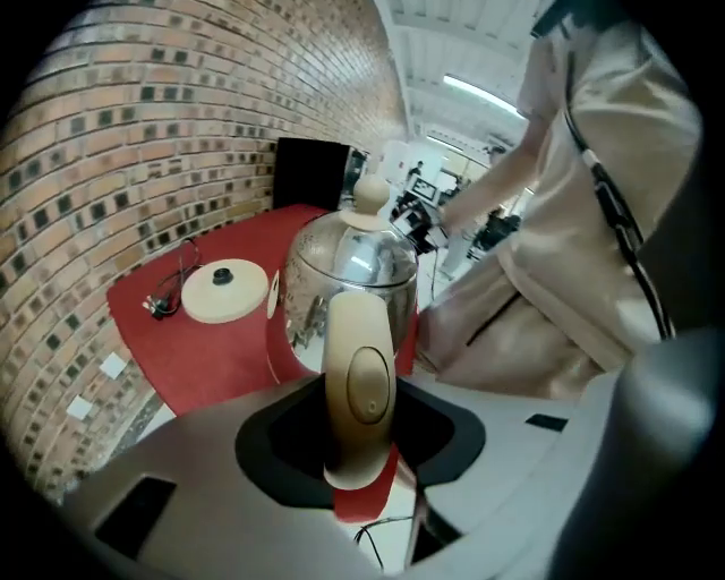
1. Tell me the distance from the viewpoint to the surface at x=259, y=209.
1: 174 cm
2: 374 cm
3: 81 cm
3
2. Measure the surface at x=323, y=133 to the surface at x=259, y=209, straight line.
1: 108 cm
2: 75 cm
2
3. Can you tell me whether the surface at x=323, y=133 or the surface at x=275, y=145 is closer to the camera?
1: the surface at x=323, y=133
2: the surface at x=275, y=145
2
4. Please verify whether the lens is less than 29 cm from the surface at x=250, y=358.
1: No
2: Yes
2
5. I'm checking: the surface at x=258, y=155 further than 200 cm from the camera?
1: No
2: Yes
1
6. If I drew a straight line from the surface at x=275, y=145 to the surface at x=219, y=244, how long would it be?
1: 44 cm
2: 17 cm
3: 70 cm
4: 27 cm
3
7. Need the farther of the surface at x=219, y=244 and the surface at x=230, y=313 from the camera.
1: the surface at x=219, y=244
2: the surface at x=230, y=313
1
